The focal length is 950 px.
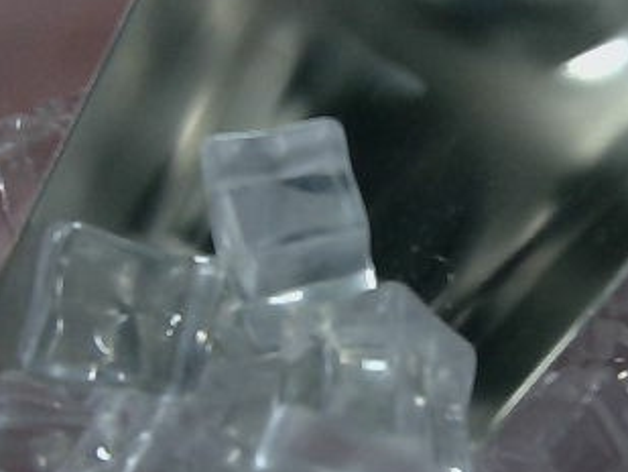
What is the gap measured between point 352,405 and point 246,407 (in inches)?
0.64

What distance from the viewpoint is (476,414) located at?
0.146m

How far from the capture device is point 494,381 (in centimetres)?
14.7

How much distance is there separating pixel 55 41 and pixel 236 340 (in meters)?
0.102

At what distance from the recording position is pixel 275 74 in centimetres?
18.4

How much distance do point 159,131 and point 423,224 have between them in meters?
0.054

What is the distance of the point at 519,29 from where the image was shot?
0.586 ft

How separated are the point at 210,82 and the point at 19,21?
0.141 feet

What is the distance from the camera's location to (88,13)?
20.9cm

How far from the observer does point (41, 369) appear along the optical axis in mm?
146

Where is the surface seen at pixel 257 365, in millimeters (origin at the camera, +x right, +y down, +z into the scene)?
(-7, 17, 123)

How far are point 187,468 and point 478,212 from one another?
72 millimetres

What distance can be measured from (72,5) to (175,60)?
0.035 meters

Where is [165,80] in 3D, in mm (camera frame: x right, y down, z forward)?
(-28, -29, 185)

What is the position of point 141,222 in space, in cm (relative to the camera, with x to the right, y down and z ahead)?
(-3.1, -0.2, 18.0)

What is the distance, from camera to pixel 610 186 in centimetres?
16.7

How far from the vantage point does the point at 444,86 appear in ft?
0.581

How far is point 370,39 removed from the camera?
179 millimetres
